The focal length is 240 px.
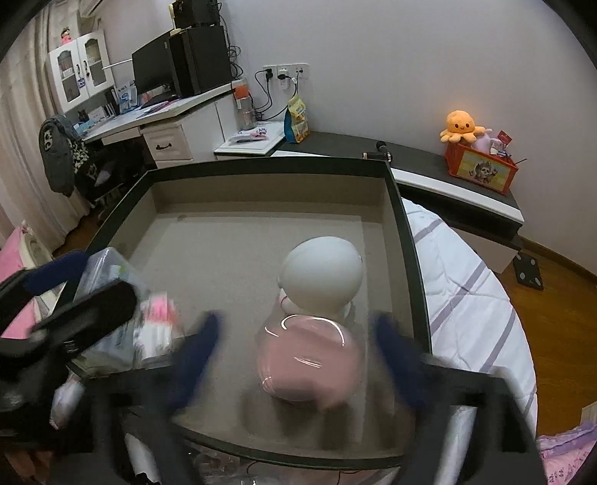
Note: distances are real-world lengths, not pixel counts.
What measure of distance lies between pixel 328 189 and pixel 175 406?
222 millimetres

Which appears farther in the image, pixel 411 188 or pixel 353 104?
pixel 353 104

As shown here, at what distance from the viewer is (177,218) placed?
25.8 centimetres

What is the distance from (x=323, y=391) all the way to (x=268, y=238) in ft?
0.517

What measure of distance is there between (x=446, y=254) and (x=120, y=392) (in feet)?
0.817

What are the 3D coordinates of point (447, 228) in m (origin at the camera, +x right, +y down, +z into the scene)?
(0.161, -0.017, 0.219)

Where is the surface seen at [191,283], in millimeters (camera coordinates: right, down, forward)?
(-95, 36, 193)

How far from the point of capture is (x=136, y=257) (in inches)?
8.67

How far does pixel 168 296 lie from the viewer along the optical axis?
0.607ft

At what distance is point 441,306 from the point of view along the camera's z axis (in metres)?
0.160

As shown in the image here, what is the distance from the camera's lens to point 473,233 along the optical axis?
31.36 inches

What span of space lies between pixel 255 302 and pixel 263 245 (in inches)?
2.35

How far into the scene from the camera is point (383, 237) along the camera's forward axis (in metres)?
0.213

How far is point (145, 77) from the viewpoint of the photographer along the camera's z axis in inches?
40.80

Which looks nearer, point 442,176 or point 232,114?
point 442,176

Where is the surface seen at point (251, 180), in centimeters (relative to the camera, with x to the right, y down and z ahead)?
(-5.0, -6.6, 24.0)

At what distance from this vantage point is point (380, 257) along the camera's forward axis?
197 millimetres

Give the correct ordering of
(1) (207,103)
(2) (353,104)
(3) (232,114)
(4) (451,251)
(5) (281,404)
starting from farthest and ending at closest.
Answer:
(3) (232,114) > (2) (353,104) > (1) (207,103) > (4) (451,251) > (5) (281,404)

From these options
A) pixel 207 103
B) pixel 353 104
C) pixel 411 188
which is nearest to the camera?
pixel 411 188

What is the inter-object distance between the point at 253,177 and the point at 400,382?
22.3cm

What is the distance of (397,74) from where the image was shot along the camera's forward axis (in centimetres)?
80.9

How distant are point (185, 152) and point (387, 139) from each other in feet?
3.199

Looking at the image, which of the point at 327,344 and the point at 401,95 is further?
the point at 401,95
